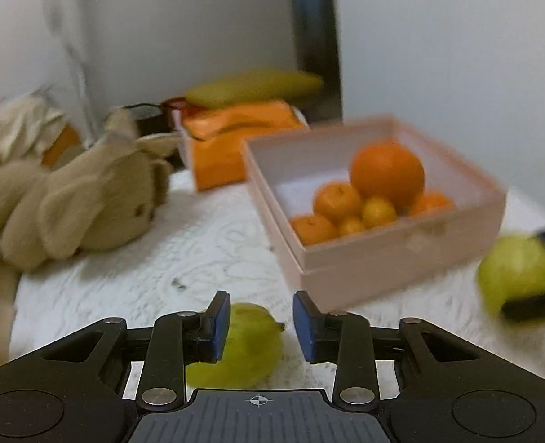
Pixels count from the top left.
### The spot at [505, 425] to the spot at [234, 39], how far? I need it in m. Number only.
1.97

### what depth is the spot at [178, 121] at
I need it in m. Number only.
1.50

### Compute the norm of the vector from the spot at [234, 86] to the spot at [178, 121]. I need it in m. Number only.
0.32

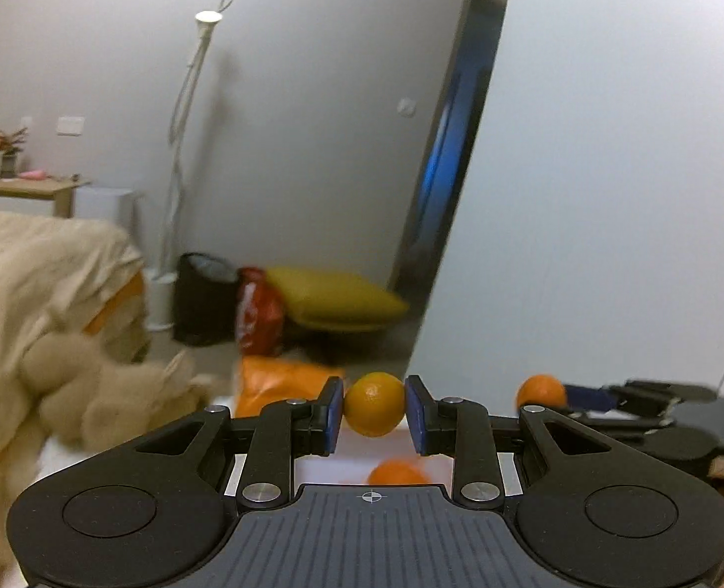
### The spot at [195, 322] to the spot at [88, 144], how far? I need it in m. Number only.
1.08

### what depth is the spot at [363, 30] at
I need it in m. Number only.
1.62

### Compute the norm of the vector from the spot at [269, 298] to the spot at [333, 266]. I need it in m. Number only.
0.51

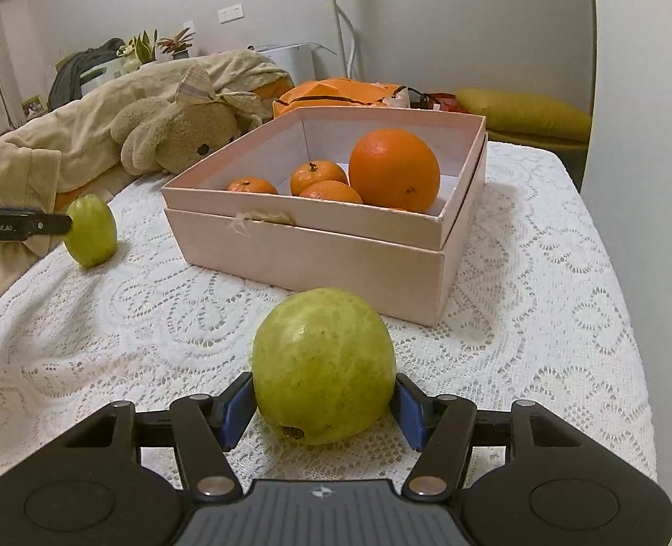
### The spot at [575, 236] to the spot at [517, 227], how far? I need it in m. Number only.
0.05

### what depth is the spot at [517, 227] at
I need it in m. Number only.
0.25

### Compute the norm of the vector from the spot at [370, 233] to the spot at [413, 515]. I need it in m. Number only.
0.14

